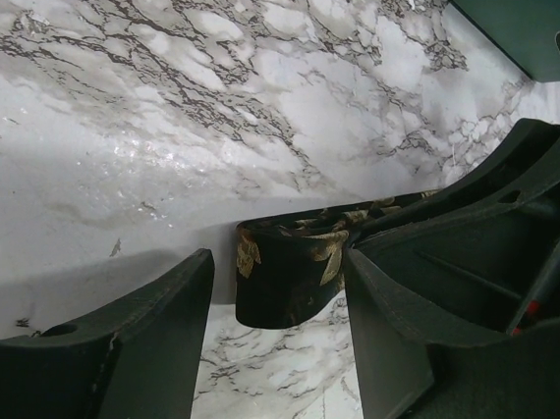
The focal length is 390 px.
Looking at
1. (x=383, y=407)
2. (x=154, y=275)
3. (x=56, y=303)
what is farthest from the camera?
(x=154, y=275)

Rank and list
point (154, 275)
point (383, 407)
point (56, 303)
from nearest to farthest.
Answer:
point (383, 407) → point (56, 303) → point (154, 275)

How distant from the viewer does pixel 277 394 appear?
199 millimetres

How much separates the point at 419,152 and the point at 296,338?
15.7cm

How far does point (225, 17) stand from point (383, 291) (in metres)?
0.134

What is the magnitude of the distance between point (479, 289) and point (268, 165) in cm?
11.6

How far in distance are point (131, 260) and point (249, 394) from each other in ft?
0.299

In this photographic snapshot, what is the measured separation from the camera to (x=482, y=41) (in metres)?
0.328

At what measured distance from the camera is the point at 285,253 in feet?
0.494

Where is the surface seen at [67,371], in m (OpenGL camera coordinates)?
(-0.030, -0.023, -0.056)

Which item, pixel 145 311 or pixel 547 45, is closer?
pixel 145 311

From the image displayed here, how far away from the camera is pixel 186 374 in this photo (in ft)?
0.370

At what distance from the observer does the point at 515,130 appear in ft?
0.653

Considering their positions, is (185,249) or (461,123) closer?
(185,249)

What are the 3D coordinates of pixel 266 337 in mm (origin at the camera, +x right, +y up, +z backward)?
(-7, -64, -192)

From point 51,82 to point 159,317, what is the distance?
3.50 inches

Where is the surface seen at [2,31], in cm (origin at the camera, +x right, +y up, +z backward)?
(-8.4, 5.4, -11.9)

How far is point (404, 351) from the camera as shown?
0.070 metres

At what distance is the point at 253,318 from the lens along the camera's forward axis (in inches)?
6.27

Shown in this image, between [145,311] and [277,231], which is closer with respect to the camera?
[145,311]

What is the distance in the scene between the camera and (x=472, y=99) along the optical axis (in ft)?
1.053

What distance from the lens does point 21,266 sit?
0.411ft

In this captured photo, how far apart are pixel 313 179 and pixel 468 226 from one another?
8.0cm
